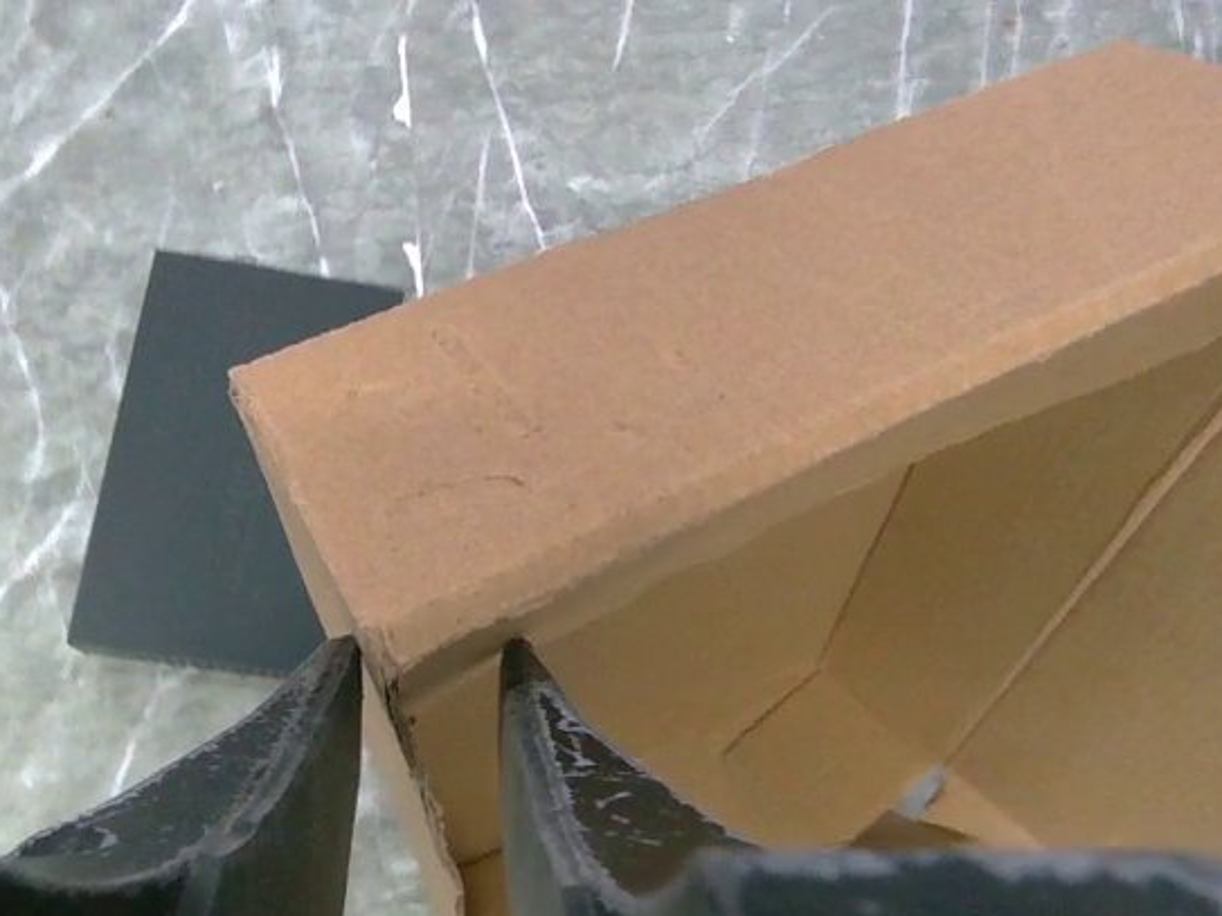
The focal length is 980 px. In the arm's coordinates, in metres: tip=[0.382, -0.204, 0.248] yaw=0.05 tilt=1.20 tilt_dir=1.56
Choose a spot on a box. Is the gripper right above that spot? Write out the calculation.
Box: at (1088, 275)
Going straight down, the gripper lands at: (432, 660)
Error right in the image ≈ 0.100 m
Error up in the image ≈ 0.061 m
Image right, in the arm's axes = (cos(yaw), sin(yaw)) = (cos(0.05), sin(0.05)) = (0.999, 0.050)
Image up, in the arm's axes = (-sin(yaw), cos(yaw)) = (-0.050, 0.999)
Move = error right × image right + error up × image up = 0.100 × (0.999, 0.050) + 0.061 × (-0.050, 0.999) = (0.097, 0.066) m
Goal = tip + move = (0.382, -0.204) + (0.097, 0.066) = (0.479, -0.138) m
Length of the move = √(0.097² + 0.066²) = 0.117 m
Lined up (within 0.02 m)? 0.117 ≥ 0.02, so no
